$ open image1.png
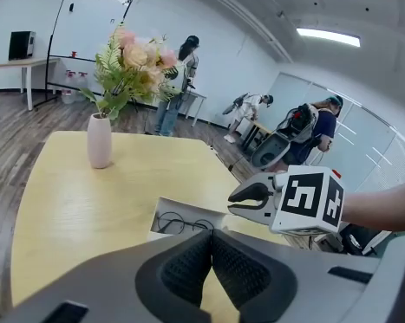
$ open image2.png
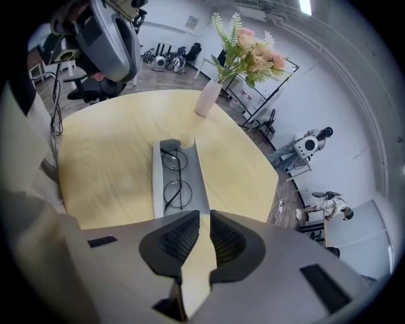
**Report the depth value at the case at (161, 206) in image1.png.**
around 285mm

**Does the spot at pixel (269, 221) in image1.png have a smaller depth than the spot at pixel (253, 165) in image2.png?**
yes

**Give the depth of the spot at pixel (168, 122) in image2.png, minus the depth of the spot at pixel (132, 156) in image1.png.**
-120mm

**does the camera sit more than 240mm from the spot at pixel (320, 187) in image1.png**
no

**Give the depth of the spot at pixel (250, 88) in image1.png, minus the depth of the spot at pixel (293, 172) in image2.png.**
1219mm

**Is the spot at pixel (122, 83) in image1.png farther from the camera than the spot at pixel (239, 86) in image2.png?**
no

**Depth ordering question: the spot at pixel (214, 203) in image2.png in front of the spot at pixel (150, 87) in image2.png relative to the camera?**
yes

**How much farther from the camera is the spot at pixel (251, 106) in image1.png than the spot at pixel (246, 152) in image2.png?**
2666mm

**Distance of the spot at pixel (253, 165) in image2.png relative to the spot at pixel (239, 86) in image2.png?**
around 3472mm

